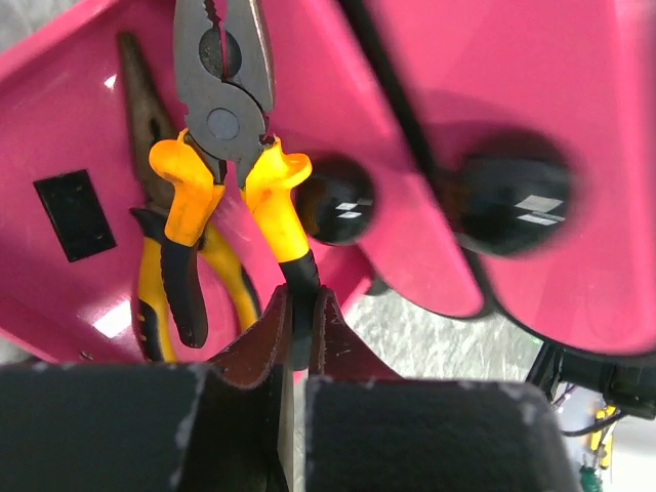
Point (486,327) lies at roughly 43 cm from the camera.
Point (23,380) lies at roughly 3 cm from the camera.
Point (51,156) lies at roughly 16 cm from the camera.
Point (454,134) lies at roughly 11 cm from the camera.
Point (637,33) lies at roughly 7 cm from the camera.
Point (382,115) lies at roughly 11 cm from the camera.
